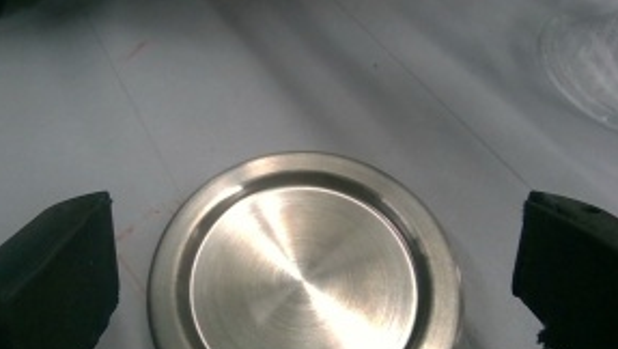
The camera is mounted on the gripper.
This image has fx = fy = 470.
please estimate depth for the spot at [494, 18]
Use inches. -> about 7.5 in
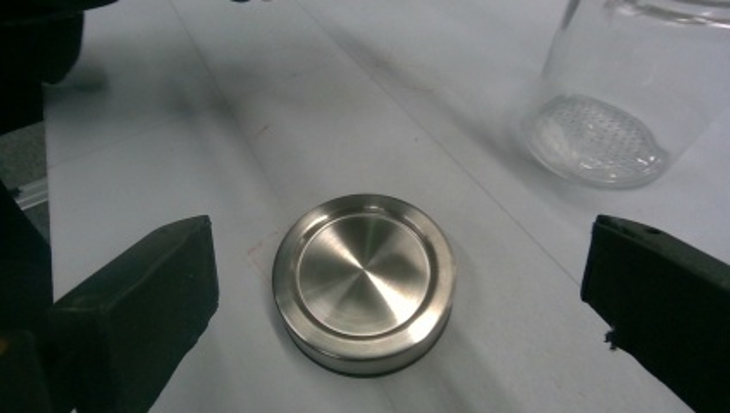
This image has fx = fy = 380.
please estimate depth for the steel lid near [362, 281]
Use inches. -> about 5.6 in
